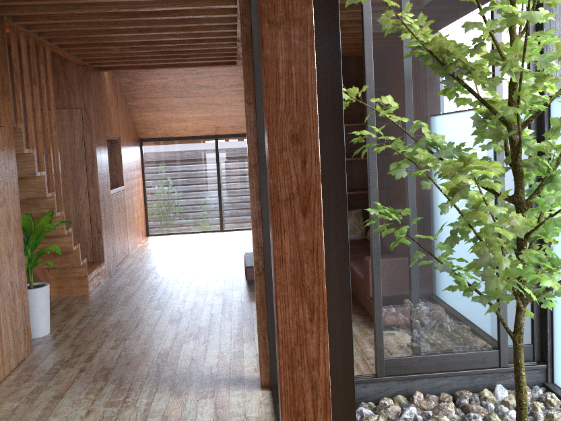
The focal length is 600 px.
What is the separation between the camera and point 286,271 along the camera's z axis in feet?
3.85

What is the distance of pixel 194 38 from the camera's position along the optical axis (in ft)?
16.7

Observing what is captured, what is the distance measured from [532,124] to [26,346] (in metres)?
3.54

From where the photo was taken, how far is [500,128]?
2257mm

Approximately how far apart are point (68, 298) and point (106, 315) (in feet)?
2.81

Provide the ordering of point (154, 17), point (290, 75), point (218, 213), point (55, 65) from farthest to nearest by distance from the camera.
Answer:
point (218, 213) > point (55, 65) > point (154, 17) > point (290, 75)

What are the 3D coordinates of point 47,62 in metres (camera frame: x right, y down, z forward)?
(-1.99, -1.26, 5.07)

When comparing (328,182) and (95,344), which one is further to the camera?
(95,344)

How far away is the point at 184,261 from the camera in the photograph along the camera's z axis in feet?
23.8

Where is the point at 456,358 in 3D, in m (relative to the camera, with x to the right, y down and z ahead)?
(1.01, 0.85, 3.45)

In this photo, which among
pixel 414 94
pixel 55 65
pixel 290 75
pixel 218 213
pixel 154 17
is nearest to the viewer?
pixel 290 75

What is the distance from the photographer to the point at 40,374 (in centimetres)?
374

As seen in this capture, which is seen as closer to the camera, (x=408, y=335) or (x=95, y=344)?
(x=408, y=335)

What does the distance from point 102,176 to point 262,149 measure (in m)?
3.96

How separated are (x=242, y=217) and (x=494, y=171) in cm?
803

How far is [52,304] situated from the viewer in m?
5.48

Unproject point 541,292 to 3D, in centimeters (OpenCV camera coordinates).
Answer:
(102, 32, 234)

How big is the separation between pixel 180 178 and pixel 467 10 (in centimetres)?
681

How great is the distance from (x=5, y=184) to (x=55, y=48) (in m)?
1.87

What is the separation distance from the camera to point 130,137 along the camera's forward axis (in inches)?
338

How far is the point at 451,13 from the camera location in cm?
325

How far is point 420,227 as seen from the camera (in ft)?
11.0

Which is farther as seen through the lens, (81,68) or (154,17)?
(81,68)
